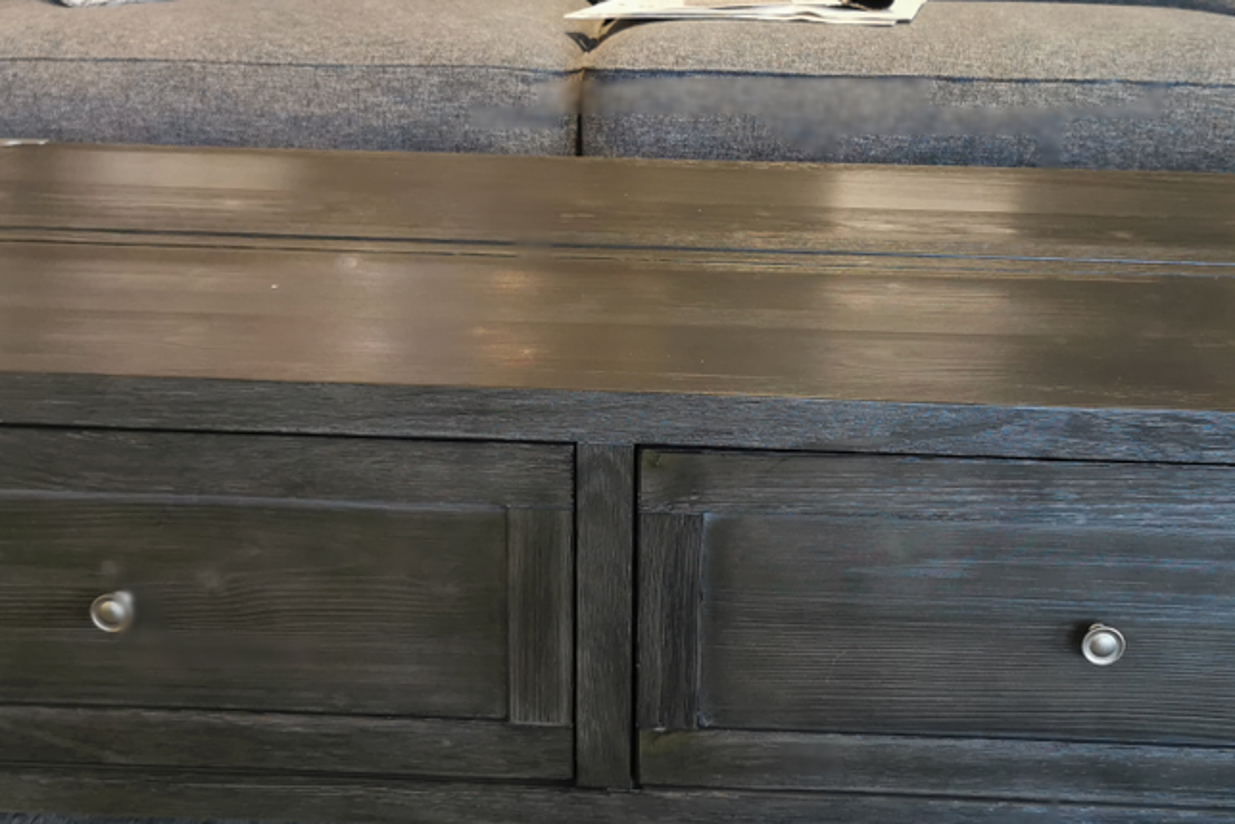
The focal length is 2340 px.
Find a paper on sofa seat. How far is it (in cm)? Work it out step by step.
Position in the image: (750, 6)
Endpoints: (575, 10), (920, 6)
Size in pixels = √((920 - 575)² + (10 - 6)²) = 345 px
Actual size ≈ 33.0 cm
Distance = focal length × actual size / size in pixels = 2340 × 33.0 / 345 = 223.8 cm
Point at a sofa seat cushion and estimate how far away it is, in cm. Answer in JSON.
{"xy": [160, 83], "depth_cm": 204.8}
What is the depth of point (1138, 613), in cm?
143.1
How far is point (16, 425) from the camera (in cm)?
142.2
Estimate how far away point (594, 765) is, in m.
1.46
